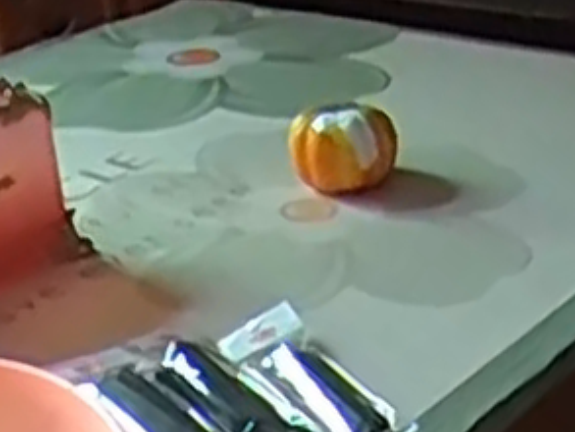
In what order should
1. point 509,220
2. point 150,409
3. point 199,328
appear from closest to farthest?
point 150,409, point 199,328, point 509,220

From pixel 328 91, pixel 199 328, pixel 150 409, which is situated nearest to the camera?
pixel 150 409

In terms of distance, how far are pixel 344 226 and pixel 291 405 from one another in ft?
0.731

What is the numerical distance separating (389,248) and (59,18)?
128.3cm

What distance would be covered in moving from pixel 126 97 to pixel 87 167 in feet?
0.692

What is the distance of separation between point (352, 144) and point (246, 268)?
0.133 meters

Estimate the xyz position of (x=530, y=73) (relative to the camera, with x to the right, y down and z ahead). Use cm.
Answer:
(22.3, -13.0, 113.7)

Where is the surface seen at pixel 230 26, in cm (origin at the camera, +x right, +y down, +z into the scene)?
(-6.1, -20.4, 134.8)

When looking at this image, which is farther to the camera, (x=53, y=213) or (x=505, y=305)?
(x=53, y=213)

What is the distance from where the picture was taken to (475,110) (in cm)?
108.7

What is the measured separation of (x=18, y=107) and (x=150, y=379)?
0.773ft

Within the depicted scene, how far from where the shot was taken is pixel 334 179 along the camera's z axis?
0.912 metres

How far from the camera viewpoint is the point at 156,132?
1.068m

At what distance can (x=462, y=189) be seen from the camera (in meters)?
0.901

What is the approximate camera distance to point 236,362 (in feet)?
2.312

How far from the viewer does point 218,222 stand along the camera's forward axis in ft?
2.980

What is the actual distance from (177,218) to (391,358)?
256 mm

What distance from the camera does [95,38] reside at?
4.499ft

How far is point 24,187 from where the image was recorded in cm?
83.0

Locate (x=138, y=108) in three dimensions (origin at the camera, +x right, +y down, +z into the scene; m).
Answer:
(-0.141, -0.100, 1.173)

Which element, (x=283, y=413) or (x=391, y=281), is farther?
(x=391, y=281)

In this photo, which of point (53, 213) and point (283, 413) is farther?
point (53, 213)

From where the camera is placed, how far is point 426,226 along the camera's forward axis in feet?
2.777
